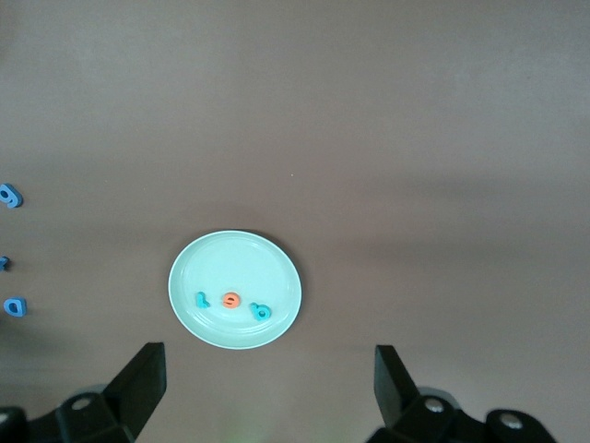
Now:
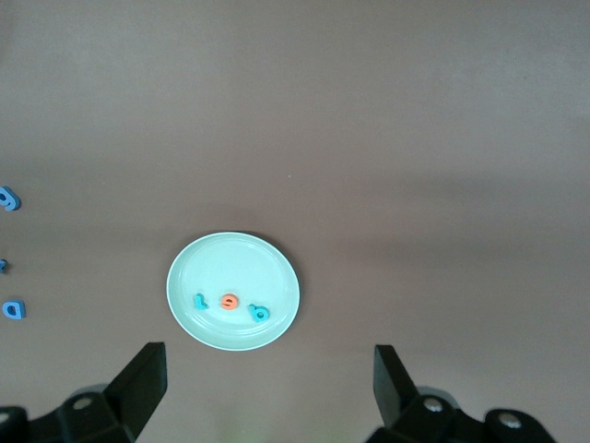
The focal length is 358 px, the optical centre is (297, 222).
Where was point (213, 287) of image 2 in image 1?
[215, 285]
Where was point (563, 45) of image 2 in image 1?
[567, 46]
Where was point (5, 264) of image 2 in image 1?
[6, 261]
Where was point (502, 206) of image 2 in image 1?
[505, 206]
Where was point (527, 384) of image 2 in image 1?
[528, 384]
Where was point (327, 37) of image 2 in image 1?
[331, 36]
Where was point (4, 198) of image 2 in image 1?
[6, 196]
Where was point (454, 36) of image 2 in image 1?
[457, 36]
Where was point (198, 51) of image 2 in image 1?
[202, 49]
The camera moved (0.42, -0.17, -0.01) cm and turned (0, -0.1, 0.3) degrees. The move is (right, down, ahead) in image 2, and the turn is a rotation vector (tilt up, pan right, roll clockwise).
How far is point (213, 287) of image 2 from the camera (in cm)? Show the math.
Match in image 1: (215, 285)
Lens distortion: small
Corrected for the turn = (215, 285) rotated by (0, 0.1, -0.3) degrees = (216, 285)
Shift in x = 216 - 213 = 3 px, too small to triangulate
Depth ~ 55.1 cm
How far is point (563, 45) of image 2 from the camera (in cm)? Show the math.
Match in image 1: (567, 46)
Lens distortion: small
Corrected for the turn = (567, 46) rotated by (0, 0.1, -0.3) degrees = (567, 44)
Shift in x = 567 - 563 = 4 px, too small to triangulate
Depth ~ 44.2 cm
